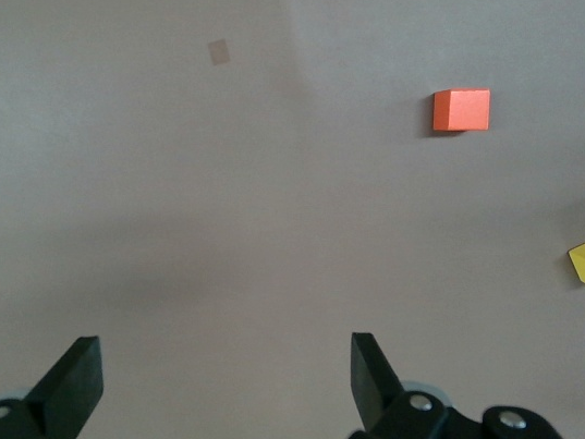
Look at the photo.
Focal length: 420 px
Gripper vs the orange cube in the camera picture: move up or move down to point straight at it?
up
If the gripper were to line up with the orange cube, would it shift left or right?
right
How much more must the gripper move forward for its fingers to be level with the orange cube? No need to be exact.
350 millimeters
